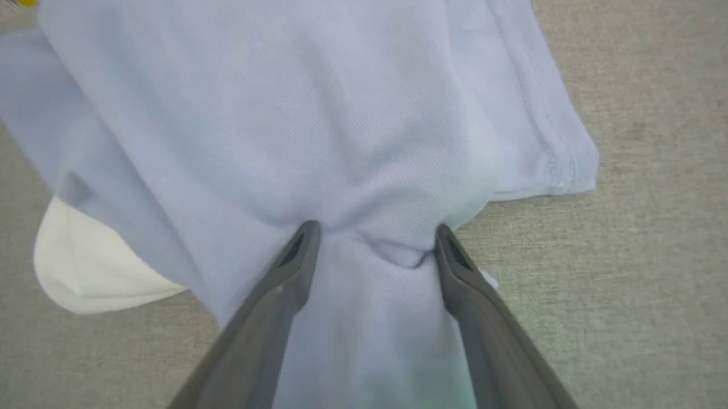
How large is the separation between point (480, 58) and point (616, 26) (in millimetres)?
67

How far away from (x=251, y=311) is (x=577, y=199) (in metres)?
0.119

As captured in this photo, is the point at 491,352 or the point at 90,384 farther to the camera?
the point at 90,384

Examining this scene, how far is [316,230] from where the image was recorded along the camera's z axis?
0.325ft

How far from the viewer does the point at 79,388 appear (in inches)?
4.29

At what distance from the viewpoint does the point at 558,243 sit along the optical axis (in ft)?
0.341

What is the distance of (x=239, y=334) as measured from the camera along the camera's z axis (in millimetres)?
64

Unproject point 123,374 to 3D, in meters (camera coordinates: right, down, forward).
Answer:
(-0.097, 0.069, 0.108)

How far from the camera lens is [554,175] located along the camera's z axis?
0.103m

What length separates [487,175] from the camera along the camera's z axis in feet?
0.317

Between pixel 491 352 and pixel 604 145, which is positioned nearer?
pixel 491 352

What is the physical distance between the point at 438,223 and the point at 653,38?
12.9cm

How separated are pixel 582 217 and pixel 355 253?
0.283ft

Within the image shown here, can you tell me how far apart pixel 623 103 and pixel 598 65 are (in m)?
0.019

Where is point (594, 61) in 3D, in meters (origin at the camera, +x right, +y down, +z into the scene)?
(0.096, -0.059, 0.114)

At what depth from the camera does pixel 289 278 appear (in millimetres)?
79

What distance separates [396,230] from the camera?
0.095m

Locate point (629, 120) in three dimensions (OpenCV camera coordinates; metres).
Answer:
(0.103, -0.032, 0.105)

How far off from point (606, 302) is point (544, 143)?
0.201 feet

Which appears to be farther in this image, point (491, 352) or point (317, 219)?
point (317, 219)

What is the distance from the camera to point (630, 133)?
104 mm
